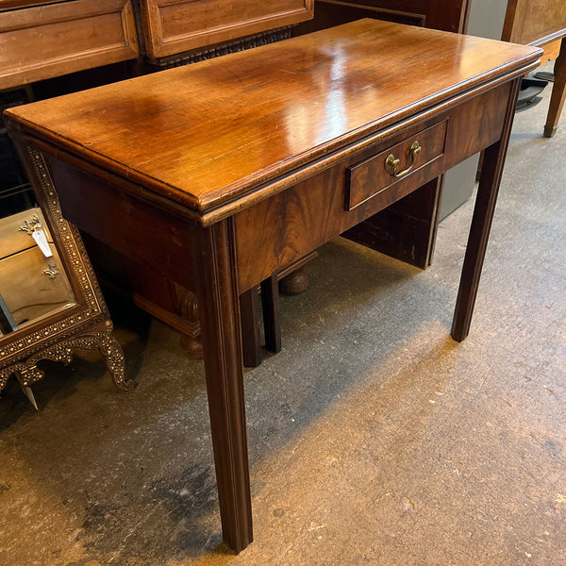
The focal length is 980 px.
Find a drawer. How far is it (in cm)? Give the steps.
Pixel: (391, 170)
Edge pixels: (346, 195), (446, 130)
Apparent span = √((446 − 346)² + (195 − 130)²) = 119 px
Real span ≈ 23.6 cm
Depth = focal length × real span ÷ apparent span = 980 × 23.6 ÷ 119 = 194.4 cm
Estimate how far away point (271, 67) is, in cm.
209.3
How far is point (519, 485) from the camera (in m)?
2.196
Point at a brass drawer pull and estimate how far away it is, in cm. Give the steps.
Pixel: (395, 162)
Edge pixels: (388, 172), (420, 146)
Apparent span = √((420 − 388)² + (172 − 146)²) = 41 px
Real span ≈ 8.1 cm
Depth = focal length × real span ÷ apparent span = 980 × 8.1 ÷ 41 = 193.6 cm
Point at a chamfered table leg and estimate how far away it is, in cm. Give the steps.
Pixel: (225, 377)
Edge pixels: (214, 224), (237, 550)
Apparent span = √((237 − 214)² + (550 − 224)²) = 327 px
Real span ≈ 60.0 cm
Depth = focal length × real span ÷ apparent span = 980 × 60.0 ÷ 327 = 179.8 cm
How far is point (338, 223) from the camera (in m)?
1.878
